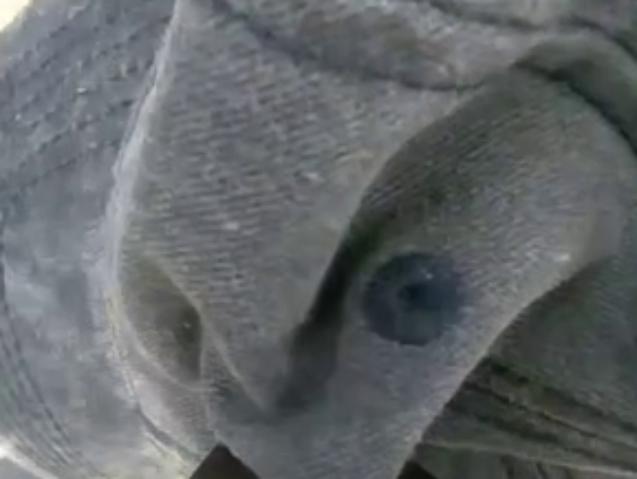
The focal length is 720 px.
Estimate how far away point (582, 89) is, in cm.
8.4
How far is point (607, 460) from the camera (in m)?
0.105
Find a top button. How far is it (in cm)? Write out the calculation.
Pixel: (411, 296)
Opposite edges: (364, 300), (459, 300)
Size in the image = 459 − 364 = 95 px
Real size ≈ 1.1 cm
Distance = focal length × real size / size in the image = 720 × 1.1 / 95 = 8.3 cm
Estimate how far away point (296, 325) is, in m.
0.086
